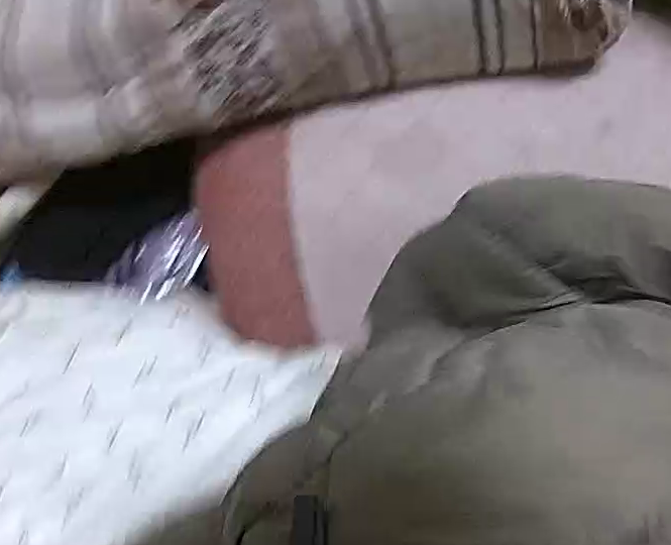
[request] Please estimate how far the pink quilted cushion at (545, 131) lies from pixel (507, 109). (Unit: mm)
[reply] 31 millimeters
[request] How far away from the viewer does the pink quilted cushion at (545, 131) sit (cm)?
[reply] 40.9 centimeters
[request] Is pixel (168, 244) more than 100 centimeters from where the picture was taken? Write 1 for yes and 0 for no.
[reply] 0
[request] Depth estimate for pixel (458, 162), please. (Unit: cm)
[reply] 42.1 centimeters
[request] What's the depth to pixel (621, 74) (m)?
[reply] 0.405 meters
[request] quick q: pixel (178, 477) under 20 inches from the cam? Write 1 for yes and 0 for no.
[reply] 1
